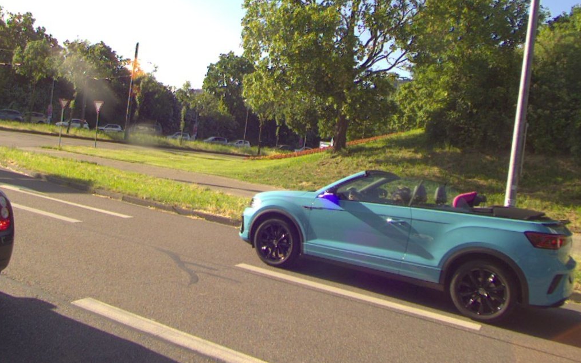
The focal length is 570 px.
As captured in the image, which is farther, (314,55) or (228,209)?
(314,55)

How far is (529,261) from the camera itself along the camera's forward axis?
6.51m

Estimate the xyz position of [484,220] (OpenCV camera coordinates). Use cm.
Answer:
(215, 41, 681)

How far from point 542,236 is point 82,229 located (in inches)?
241

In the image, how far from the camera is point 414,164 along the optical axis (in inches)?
849

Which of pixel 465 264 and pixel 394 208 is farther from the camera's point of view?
pixel 394 208

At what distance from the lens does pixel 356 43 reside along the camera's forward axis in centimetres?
2014

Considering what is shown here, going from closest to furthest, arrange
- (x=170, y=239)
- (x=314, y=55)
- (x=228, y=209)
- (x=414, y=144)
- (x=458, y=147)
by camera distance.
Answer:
(x=170, y=239) < (x=228, y=209) < (x=314, y=55) < (x=458, y=147) < (x=414, y=144)

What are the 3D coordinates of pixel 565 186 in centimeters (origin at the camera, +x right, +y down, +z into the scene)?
(814, 9, 1845)

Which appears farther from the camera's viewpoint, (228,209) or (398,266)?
(228,209)

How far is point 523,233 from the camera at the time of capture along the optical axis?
6594 mm

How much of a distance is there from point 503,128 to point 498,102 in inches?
34.9

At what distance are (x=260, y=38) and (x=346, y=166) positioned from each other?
5943 mm

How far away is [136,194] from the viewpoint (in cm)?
1272

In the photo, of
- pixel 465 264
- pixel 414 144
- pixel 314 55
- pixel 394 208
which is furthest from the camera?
pixel 414 144

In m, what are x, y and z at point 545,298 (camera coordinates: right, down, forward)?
(2.66, 1.18, 6.57)

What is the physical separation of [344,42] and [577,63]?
760 cm

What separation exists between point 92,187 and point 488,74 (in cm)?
1517

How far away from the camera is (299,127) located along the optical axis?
4424 cm

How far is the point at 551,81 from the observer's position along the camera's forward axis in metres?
21.5

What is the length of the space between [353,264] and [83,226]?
4.27 meters

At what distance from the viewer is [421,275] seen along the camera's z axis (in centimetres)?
698

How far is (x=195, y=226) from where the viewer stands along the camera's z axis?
34.3 feet
